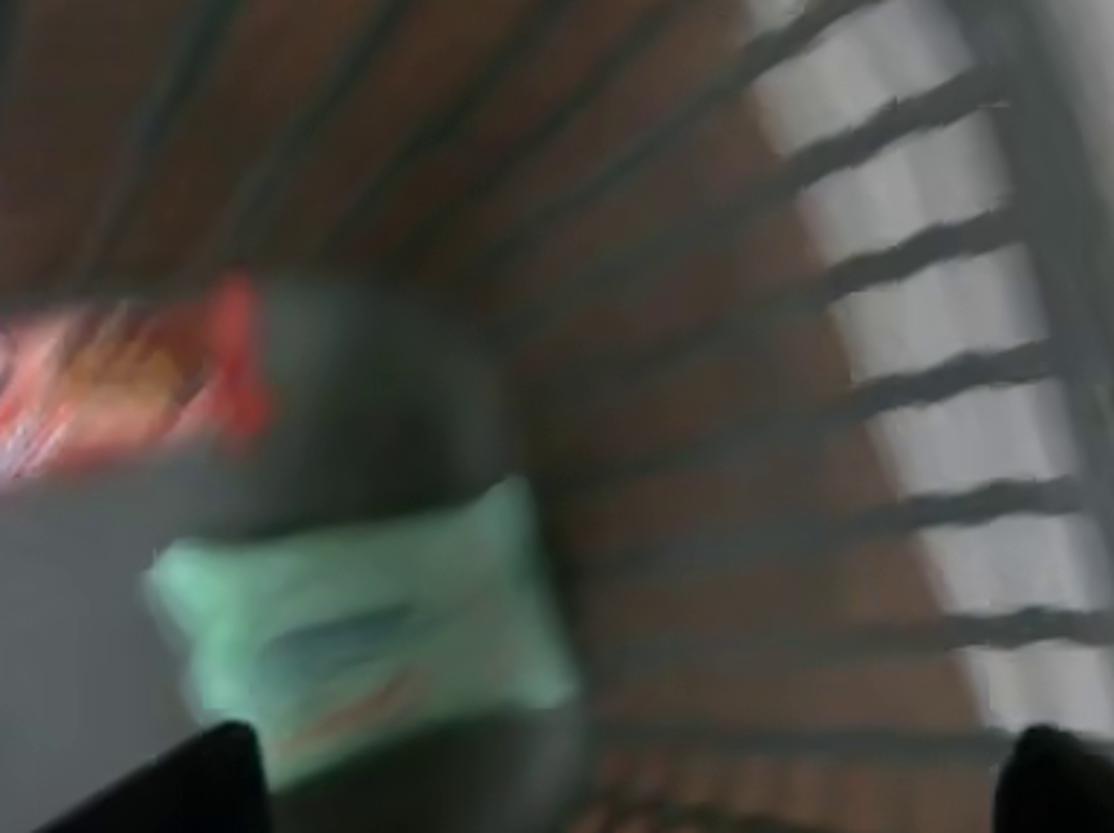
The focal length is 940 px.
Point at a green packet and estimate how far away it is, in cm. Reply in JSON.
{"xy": [366, 631], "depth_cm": 33.7}
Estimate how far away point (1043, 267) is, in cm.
23.7
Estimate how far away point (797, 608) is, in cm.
30.9
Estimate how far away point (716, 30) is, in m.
0.24
